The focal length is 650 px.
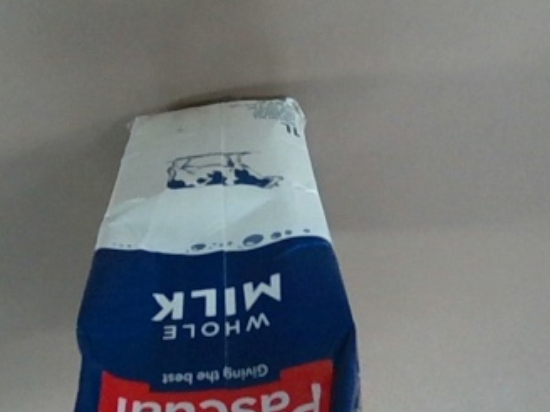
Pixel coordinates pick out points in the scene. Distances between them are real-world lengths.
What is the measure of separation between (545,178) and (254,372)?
233 mm

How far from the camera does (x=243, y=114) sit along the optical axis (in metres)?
0.226

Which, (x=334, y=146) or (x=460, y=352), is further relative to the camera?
(x=460, y=352)

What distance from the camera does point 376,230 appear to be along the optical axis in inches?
13.04

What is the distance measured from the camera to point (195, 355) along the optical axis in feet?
0.460

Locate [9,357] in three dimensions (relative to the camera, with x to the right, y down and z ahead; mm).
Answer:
(-154, 88, 367)

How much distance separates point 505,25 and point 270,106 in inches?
4.50

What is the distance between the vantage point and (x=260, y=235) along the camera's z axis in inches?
6.52

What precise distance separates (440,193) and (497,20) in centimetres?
8.4

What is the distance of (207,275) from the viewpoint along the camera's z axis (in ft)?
0.515

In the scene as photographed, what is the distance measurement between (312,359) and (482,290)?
0.780 feet

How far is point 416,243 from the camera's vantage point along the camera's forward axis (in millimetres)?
336

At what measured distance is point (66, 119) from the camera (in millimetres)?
298

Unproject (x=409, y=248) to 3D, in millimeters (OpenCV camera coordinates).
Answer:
(70, 22, 338)

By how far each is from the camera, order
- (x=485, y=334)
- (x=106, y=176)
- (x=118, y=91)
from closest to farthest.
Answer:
(x=118, y=91) < (x=106, y=176) < (x=485, y=334)

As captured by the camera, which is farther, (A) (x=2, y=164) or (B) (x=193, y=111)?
(A) (x=2, y=164)

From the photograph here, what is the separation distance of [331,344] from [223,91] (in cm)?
17.7

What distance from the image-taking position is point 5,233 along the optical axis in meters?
0.326

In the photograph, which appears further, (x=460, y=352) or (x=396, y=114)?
(x=460, y=352)

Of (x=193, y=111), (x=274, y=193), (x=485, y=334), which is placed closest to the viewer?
(x=274, y=193)

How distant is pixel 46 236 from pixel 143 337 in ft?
0.669

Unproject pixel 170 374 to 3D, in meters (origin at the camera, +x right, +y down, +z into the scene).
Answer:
(-0.023, 0.036, 0.137)

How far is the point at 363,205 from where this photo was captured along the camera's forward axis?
324 millimetres
